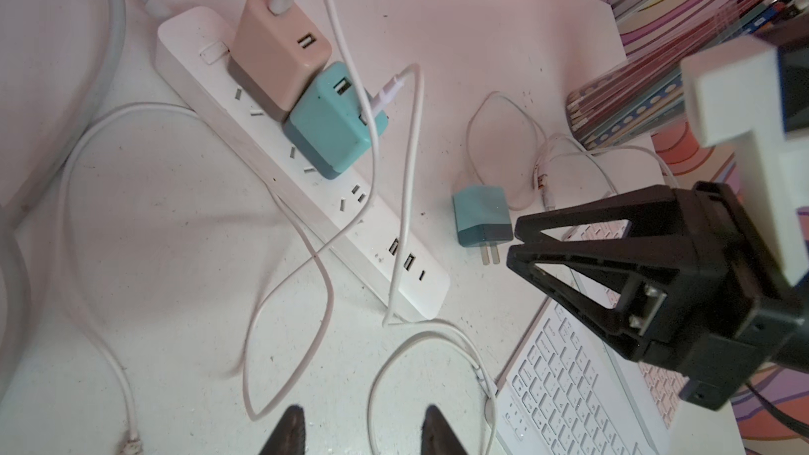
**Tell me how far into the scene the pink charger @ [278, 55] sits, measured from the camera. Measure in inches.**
6.4 inches.

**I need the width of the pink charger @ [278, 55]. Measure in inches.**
2.0 inches.

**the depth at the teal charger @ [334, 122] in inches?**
6.6 inches.

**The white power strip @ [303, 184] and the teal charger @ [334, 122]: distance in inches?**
1.7 inches.

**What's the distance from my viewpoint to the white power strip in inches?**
7.8 inches.

